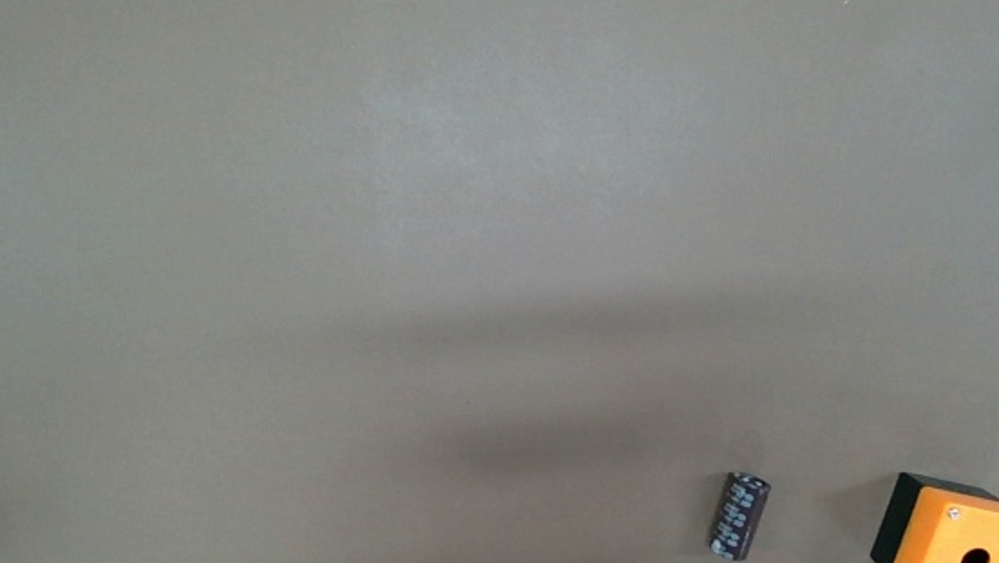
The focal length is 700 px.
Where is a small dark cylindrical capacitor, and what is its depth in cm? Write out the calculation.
Location: (739, 516)
Edge pixels: (724, 556), (751, 475)
Size in the image = √((751 - 724)² + (556 - 475)²) = 85 px
Physical size ≈ 6.5 cm
Depth = focal length × physical size / size in the image = 700 × 6.5 / 85 = 53.5 cm
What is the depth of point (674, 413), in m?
0.53
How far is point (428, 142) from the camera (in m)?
0.48
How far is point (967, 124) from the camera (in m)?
0.48
